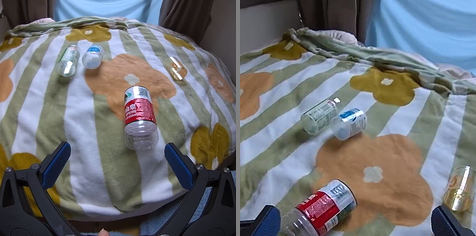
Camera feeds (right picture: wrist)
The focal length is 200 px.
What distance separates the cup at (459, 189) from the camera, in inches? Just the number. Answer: 12.5
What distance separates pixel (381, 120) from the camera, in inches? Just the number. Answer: 21.1
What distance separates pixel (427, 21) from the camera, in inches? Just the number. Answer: 39.6
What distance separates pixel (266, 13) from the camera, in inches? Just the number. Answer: 37.1
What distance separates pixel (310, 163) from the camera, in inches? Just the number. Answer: 16.1
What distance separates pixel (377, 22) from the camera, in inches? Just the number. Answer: 45.7
